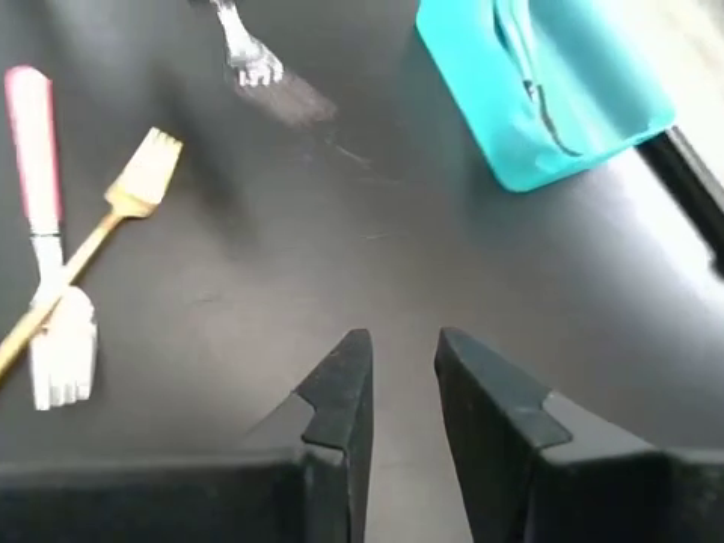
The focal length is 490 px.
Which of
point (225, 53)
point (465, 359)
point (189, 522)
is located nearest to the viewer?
point (189, 522)

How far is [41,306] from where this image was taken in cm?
24.3

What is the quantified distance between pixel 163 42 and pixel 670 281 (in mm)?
414

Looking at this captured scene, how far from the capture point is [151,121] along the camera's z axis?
297mm

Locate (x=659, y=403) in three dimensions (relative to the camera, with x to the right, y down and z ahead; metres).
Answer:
(0.214, 0.095, 0.345)

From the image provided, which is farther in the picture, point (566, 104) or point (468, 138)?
point (566, 104)

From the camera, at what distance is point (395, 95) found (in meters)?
0.362

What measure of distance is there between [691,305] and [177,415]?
1.266 feet

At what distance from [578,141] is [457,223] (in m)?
0.145

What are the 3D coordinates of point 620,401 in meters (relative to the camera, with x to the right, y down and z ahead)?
(0.180, 0.091, 0.335)

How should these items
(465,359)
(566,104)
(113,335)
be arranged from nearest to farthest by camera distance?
(465,359) < (113,335) < (566,104)

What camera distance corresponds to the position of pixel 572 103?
0.410 metres

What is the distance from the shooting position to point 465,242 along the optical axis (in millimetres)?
339

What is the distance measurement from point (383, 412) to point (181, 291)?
133mm

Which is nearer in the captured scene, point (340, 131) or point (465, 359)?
point (465, 359)

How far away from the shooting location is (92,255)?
26.2cm

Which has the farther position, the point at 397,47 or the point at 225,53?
the point at 397,47

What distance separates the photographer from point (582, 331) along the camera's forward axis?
345mm

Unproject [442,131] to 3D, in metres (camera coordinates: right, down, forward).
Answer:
(0.060, -0.104, 0.365)

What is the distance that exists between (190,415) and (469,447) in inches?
8.12

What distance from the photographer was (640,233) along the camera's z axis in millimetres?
394

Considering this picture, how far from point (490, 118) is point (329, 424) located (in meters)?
0.324

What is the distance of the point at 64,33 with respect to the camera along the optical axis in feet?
0.979
